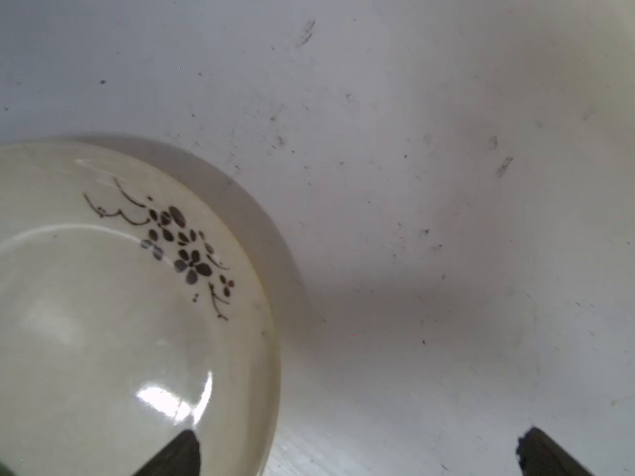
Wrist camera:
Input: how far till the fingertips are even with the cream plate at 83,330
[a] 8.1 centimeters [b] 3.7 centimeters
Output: b
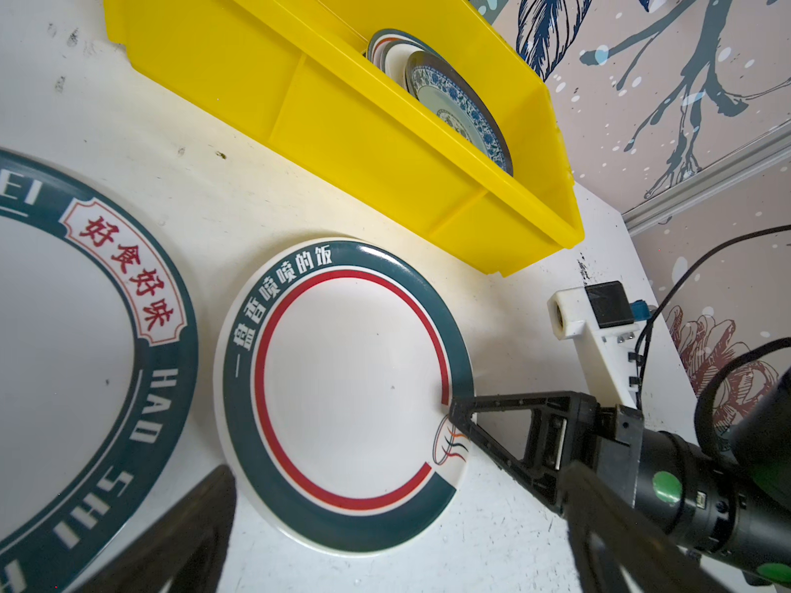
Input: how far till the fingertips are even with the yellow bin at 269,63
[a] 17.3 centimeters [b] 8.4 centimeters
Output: a
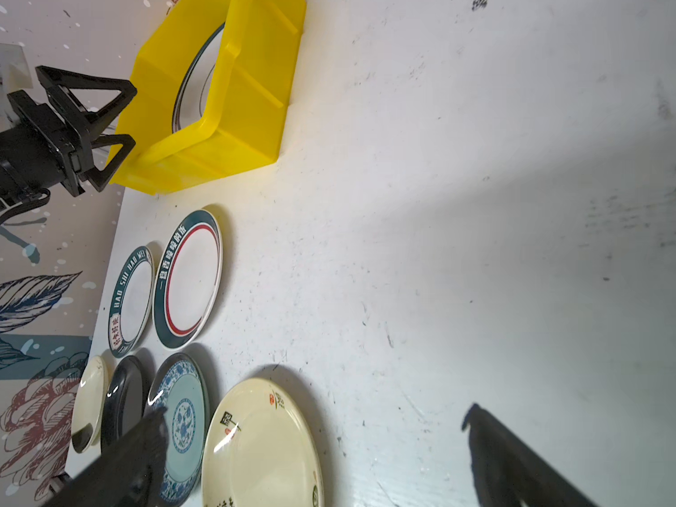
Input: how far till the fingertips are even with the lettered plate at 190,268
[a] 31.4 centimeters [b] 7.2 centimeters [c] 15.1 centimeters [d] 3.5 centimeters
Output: a
